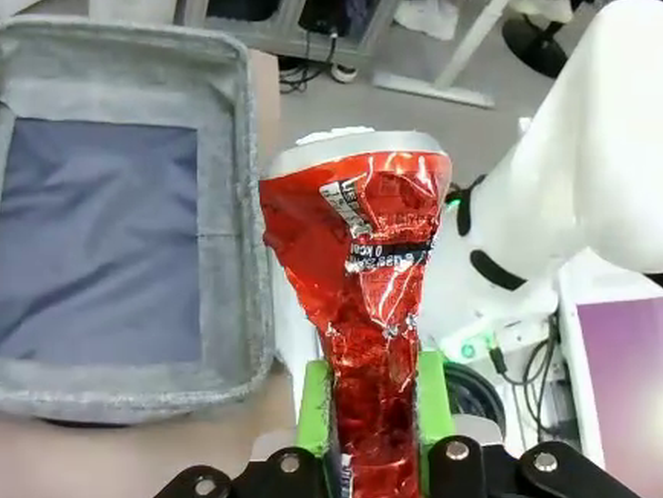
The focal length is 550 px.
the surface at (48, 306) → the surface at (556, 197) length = 383 millimetres.
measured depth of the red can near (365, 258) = 129 millimetres.
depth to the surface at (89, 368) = 351 millimetres.
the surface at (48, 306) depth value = 360 millimetres.
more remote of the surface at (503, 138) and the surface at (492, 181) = The surface at (503, 138).
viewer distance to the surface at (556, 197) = 394 millimetres.
